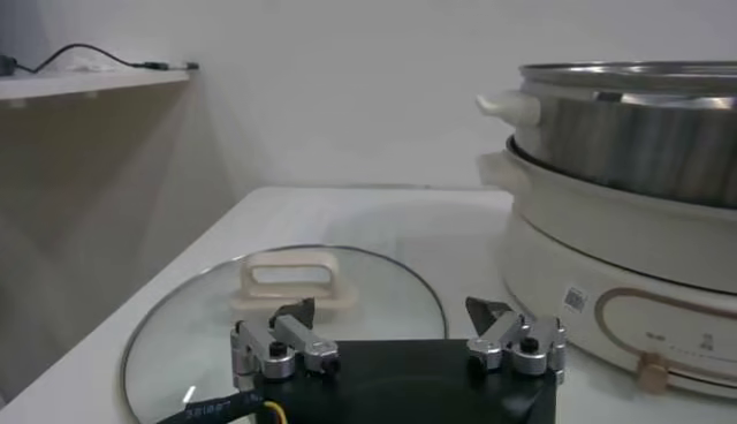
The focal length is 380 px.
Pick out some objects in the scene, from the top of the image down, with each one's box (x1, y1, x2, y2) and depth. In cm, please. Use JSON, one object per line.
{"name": "stainless steel steamer pot", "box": [478, 62, 737, 209], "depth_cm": 22.5}
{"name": "white shelf", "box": [0, 70, 189, 103], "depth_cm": 39.2}
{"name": "white electric cooker", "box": [479, 145, 737, 398], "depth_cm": 26.4}
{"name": "glass pot lid", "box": [120, 245, 447, 424], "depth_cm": 32.3}

